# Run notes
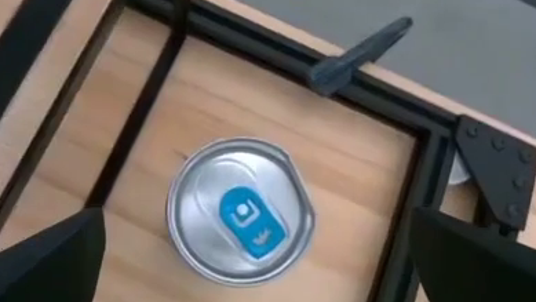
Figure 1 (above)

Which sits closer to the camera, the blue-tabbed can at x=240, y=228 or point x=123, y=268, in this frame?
the blue-tabbed can at x=240, y=228
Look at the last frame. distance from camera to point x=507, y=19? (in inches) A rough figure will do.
~58 in
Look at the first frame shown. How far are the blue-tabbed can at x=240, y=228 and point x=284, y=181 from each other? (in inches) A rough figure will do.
~1 in
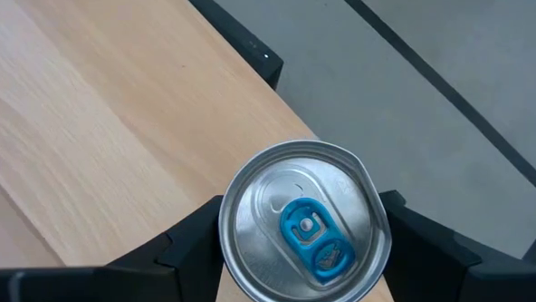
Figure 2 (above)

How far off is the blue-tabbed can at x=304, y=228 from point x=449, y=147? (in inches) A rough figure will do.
~59 in
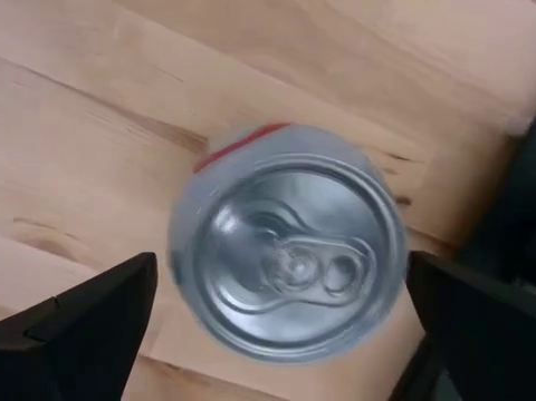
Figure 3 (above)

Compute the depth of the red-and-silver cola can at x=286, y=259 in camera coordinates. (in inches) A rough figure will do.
~3 in
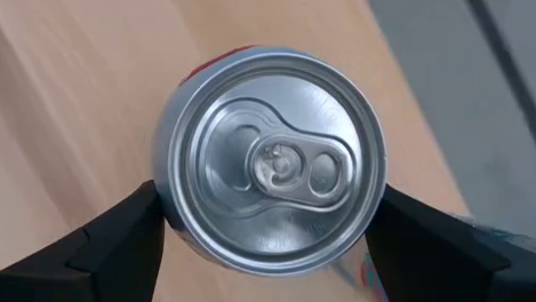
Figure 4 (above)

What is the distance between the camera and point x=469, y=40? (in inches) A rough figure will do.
~55 in
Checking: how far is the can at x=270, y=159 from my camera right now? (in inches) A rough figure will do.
~4 in
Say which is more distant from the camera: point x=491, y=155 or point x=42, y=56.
point x=491, y=155
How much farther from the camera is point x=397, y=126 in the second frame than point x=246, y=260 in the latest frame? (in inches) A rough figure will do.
49 in
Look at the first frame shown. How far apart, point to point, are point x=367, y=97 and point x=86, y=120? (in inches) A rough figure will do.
~7 in
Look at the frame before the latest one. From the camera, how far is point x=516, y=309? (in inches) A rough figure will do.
~3 in
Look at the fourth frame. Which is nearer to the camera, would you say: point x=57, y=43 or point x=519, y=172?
point x=57, y=43
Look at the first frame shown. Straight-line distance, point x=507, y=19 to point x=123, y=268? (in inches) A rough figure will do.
~60 in
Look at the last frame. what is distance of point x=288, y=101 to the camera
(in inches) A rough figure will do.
~4 in
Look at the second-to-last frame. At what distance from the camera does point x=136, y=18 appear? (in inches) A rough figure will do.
~7 in
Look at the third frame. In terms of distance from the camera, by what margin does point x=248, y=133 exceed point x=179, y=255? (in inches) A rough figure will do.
~4 in
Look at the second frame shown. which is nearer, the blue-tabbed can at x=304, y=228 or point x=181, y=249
point x=181, y=249
